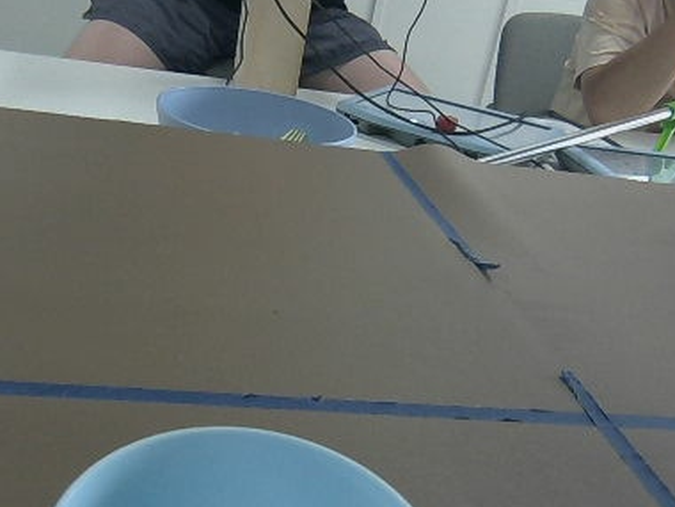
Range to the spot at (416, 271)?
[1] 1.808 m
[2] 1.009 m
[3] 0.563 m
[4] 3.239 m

3

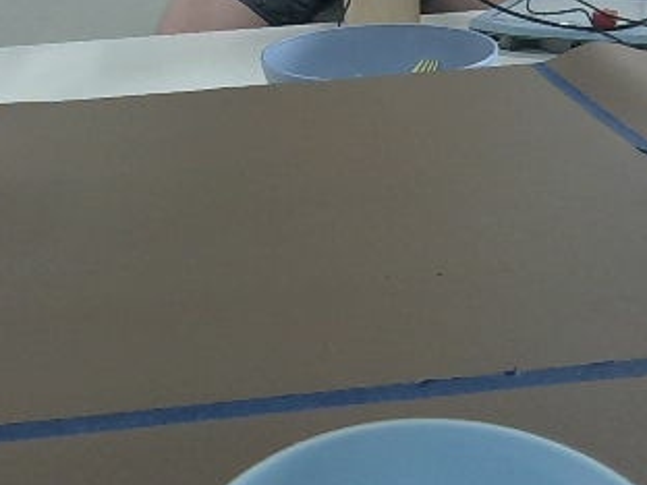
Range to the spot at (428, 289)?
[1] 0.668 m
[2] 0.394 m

2

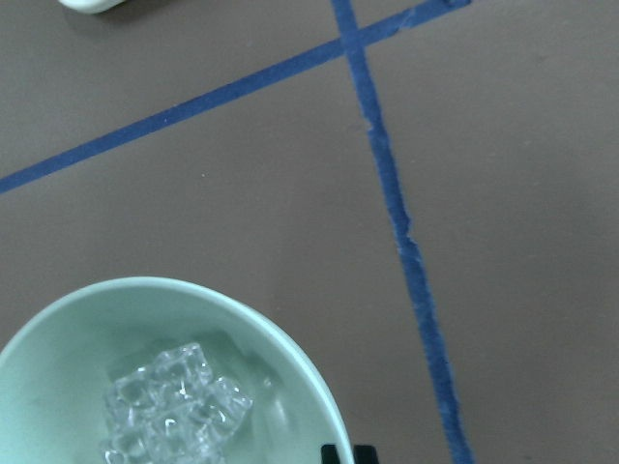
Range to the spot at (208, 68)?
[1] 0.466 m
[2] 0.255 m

2

